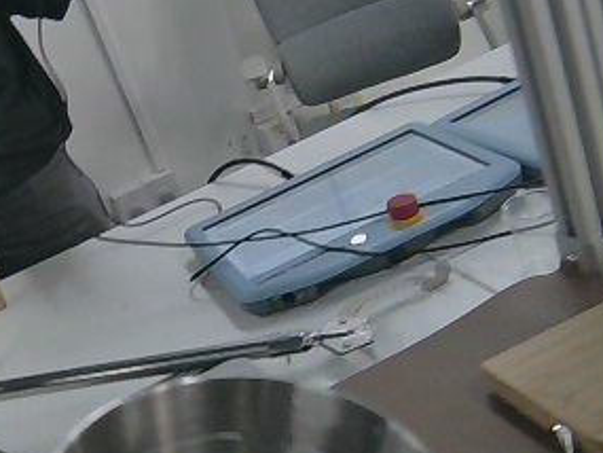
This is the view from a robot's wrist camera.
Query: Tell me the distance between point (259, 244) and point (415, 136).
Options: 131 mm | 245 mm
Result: 245 mm
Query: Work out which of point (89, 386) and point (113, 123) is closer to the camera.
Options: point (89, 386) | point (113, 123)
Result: point (89, 386)
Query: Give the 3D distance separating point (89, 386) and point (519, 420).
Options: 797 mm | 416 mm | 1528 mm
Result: 416 mm
